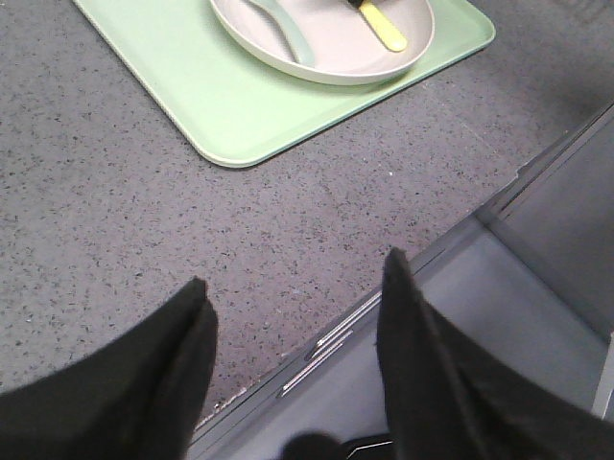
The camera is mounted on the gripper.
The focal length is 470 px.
From where the picture was taken, the surface at x=393, y=379 is about 11 centimeters away.
The image puts the surface at x=502, y=402 at a depth of 7 centimeters.
Between the surface at x=560, y=417 and the surface at x=242, y=385, the one more in the foreground is the surface at x=560, y=417.
The surface at x=418, y=34 has a depth from the camera of 48 centimeters.
